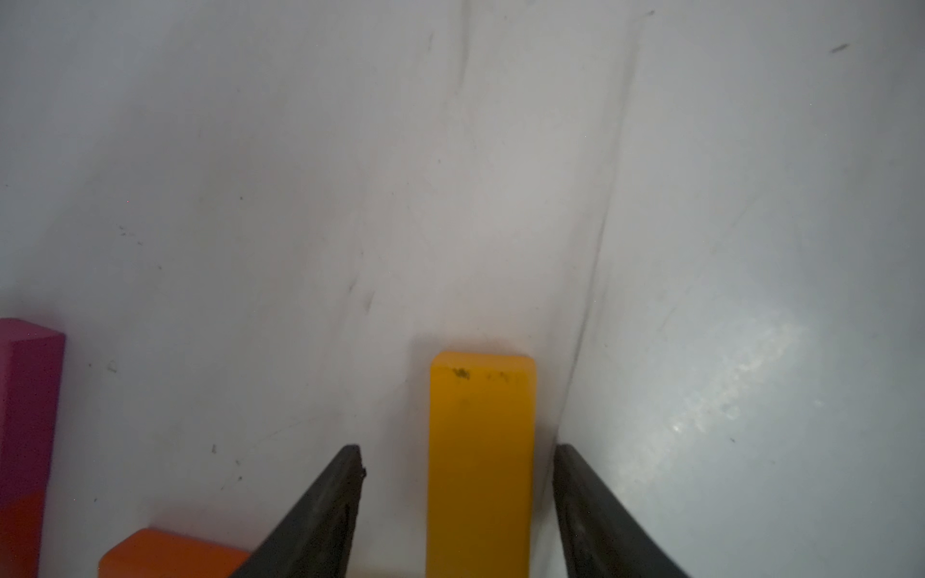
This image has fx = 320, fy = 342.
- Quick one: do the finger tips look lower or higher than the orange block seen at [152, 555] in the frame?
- higher
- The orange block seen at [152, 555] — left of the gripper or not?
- yes
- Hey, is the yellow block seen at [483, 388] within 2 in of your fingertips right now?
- yes
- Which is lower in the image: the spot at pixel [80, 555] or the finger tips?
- the spot at pixel [80, 555]
